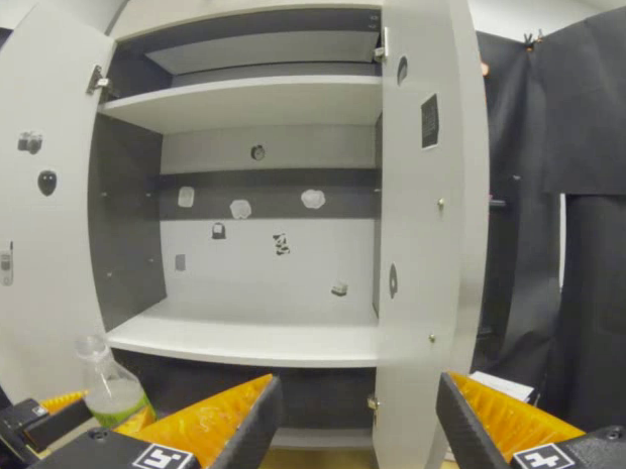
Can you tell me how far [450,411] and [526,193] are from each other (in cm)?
105.1

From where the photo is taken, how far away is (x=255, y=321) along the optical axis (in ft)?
1.96

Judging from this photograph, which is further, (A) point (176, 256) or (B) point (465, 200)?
(A) point (176, 256)

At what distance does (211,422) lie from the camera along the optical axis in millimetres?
98

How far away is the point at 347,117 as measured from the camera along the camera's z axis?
0.59 metres

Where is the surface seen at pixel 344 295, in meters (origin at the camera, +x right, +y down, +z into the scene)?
(0.065, 0.144, 0.670)

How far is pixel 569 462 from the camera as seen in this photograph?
4.4 cm

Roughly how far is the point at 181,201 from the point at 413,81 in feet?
1.88

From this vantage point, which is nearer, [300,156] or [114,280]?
[114,280]

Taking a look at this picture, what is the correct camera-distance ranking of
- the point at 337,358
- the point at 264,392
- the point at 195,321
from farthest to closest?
the point at 195,321
the point at 337,358
the point at 264,392

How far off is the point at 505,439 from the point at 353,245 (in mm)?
588

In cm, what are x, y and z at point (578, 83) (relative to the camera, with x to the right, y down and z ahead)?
(80.1, -57.4, 65.5)

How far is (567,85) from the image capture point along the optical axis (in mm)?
703

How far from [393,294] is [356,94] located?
1.165 feet

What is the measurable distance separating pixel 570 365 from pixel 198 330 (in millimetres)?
1054

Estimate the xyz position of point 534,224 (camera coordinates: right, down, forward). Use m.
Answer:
(0.733, -0.050, 0.902)

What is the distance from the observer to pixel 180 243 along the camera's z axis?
68.4cm

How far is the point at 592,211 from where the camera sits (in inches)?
26.02

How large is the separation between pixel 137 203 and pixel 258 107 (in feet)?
1.06

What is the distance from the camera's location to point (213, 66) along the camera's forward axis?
655mm

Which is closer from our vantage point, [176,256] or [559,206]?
[176,256]

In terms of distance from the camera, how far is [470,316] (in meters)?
0.16

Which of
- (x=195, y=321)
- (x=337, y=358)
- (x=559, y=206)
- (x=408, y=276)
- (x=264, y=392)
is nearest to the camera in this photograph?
(x=264, y=392)
